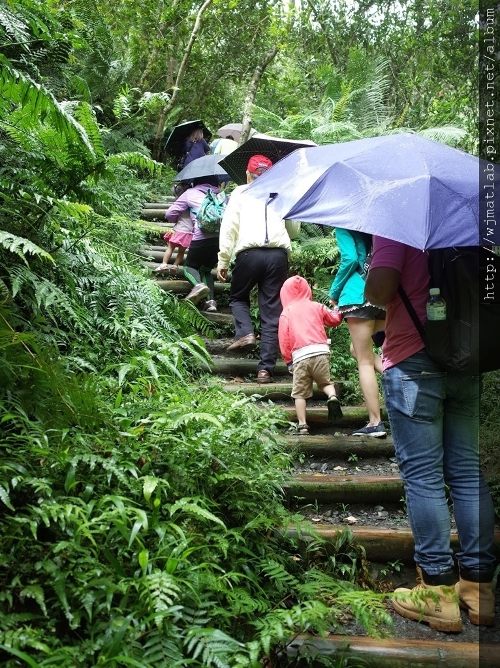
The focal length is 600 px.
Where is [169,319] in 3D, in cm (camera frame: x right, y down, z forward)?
(-72, -13, 539)

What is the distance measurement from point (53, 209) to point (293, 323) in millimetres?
2028

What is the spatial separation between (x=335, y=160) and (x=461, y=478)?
1.72m

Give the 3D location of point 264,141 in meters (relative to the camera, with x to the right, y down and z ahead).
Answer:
(0.14, -1.98, 6.17)

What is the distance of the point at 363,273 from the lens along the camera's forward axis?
451cm

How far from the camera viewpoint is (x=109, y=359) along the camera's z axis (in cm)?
432

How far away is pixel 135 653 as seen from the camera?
2115mm

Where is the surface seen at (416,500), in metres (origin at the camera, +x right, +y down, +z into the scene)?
(0.80, 0.80, 2.90)

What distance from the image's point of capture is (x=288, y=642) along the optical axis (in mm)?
2689

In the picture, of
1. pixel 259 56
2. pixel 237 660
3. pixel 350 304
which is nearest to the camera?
pixel 237 660

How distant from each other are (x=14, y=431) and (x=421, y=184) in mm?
2271

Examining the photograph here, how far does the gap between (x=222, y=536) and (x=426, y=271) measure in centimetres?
162

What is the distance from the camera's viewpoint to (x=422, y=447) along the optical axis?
2895 mm

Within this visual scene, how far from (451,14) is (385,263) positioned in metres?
8.40

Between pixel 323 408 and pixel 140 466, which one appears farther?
pixel 323 408

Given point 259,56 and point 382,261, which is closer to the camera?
point 382,261

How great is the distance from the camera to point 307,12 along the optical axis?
502 inches

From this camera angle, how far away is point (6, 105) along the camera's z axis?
145 inches

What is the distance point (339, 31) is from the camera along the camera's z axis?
500 inches

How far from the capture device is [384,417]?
5172 mm

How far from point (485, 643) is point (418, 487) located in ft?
2.66

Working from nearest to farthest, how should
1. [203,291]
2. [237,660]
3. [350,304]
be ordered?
[237,660] → [350,304] → [203,291]

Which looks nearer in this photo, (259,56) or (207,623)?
(207,623)
